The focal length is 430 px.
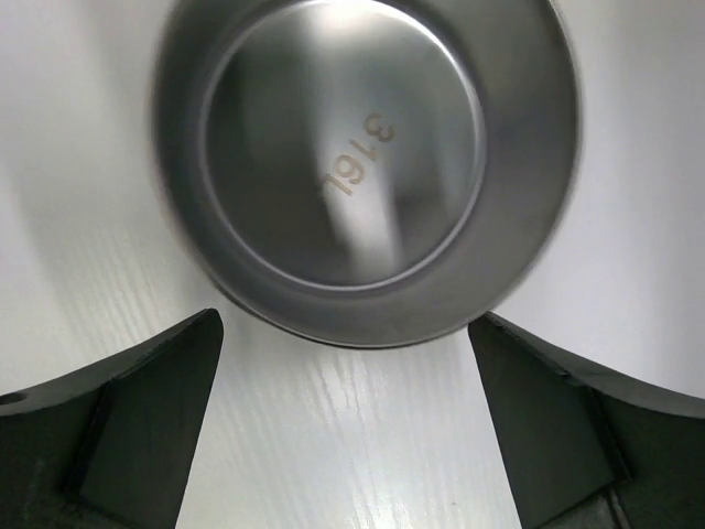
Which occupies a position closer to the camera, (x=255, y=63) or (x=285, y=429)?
(x=255, y=63)

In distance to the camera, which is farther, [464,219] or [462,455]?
[462,455]

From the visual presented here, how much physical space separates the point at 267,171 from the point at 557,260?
122 millimetres

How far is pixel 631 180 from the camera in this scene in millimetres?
177

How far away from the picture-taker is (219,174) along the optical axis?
145 mm

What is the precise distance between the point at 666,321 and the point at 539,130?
0.364 ft

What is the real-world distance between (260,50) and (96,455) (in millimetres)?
125

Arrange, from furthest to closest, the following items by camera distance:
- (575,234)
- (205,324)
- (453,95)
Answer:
(575,234) → (453,95) → (205,324)

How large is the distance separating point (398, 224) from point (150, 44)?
3.97 inches

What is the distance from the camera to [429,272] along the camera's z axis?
0.17m

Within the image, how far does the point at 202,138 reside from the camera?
0.14 m

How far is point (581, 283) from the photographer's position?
18.2 centimetres

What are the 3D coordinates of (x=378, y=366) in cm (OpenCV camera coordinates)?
(1.0, 3.9, 17.2)

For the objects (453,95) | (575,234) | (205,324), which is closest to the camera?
(205,324)

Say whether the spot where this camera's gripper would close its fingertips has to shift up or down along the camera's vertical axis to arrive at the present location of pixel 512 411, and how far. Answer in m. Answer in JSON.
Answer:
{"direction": "down", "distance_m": 0.020}

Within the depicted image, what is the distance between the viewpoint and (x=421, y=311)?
0.16m

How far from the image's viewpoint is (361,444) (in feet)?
0.58

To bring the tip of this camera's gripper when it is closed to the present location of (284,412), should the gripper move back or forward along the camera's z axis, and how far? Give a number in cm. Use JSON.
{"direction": "forward", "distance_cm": 1.9}

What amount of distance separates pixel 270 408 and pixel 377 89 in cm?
12.5

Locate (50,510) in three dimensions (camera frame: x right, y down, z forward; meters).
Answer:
(-0.049, 0.039, 0.069)

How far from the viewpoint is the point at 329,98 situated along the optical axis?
14.8cm

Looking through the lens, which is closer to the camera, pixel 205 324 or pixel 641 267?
pixel 205 324

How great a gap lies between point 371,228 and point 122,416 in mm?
100

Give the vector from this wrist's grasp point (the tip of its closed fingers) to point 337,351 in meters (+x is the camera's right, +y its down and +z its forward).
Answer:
(-0.005, 0.013, 0.018)

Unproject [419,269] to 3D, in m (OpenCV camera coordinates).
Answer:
(0.025, 0.000, 0.165)

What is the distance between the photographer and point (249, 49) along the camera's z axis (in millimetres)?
140

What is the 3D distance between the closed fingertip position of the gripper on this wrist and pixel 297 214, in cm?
4.2
